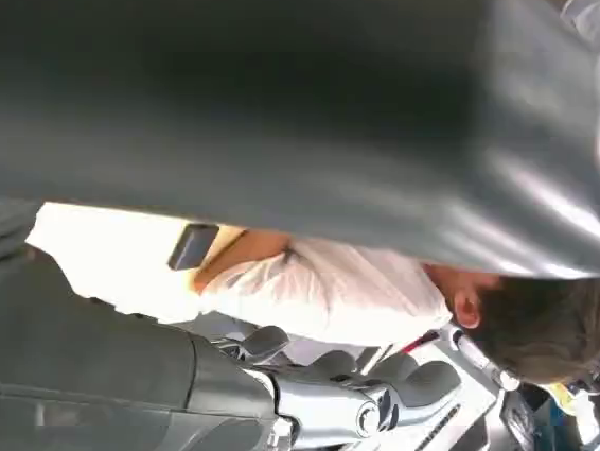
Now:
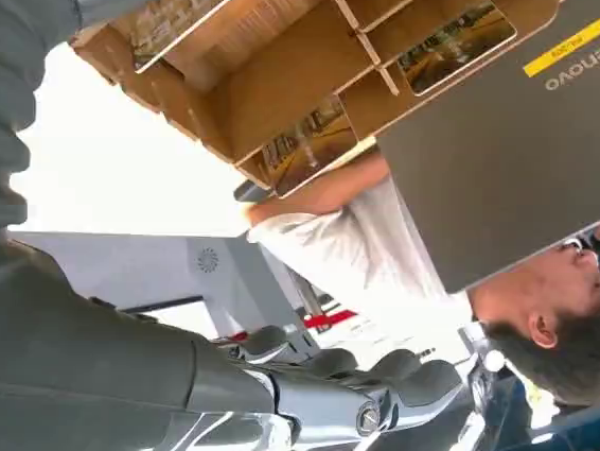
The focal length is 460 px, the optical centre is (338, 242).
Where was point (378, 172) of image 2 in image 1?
hidden
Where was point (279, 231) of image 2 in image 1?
[225, 286]
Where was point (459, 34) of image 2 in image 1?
out of view
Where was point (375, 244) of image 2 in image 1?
[323, 268]
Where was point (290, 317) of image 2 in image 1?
hidden
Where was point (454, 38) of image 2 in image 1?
out of view
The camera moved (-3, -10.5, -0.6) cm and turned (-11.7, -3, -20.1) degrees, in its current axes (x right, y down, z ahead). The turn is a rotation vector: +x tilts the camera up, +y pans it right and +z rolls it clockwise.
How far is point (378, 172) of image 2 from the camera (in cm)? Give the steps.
Match in image 1: hidden, so can't triangulate
Depth ~ 71.2 cm
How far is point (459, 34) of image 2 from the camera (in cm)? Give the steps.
Match in image 1: out of view, so can't triangulate
Depth ~ 23.2 cm
